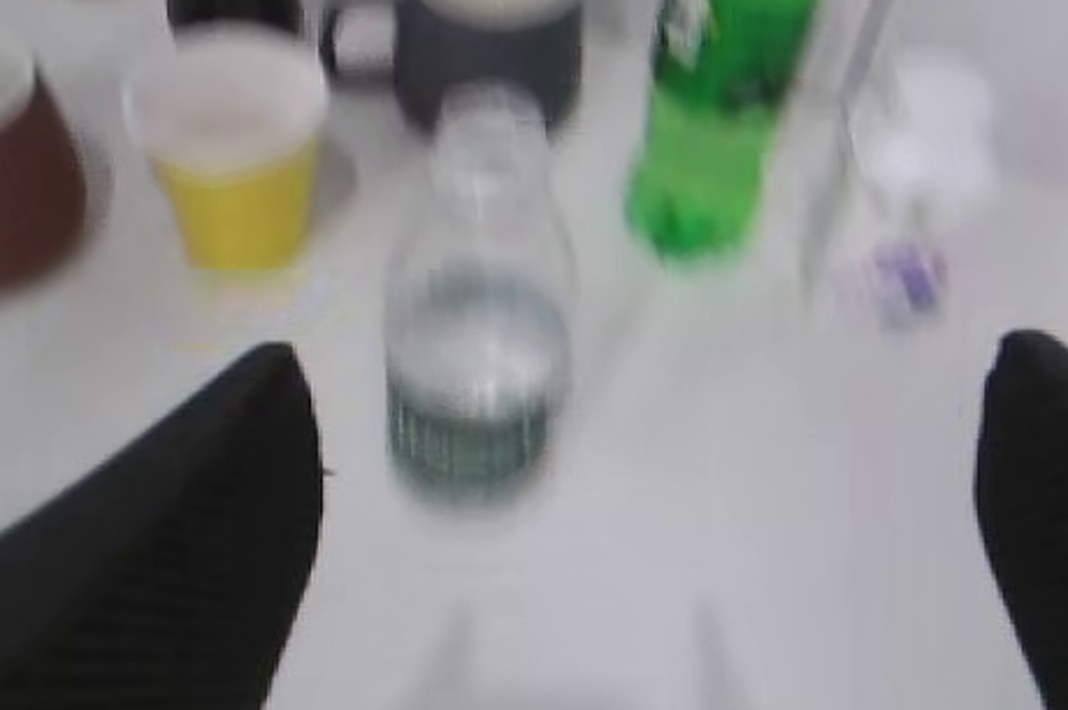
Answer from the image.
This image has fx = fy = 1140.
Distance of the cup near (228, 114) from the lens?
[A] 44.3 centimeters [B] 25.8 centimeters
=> A
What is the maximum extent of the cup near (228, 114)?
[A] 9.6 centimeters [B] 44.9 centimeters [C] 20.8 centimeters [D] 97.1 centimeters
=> A
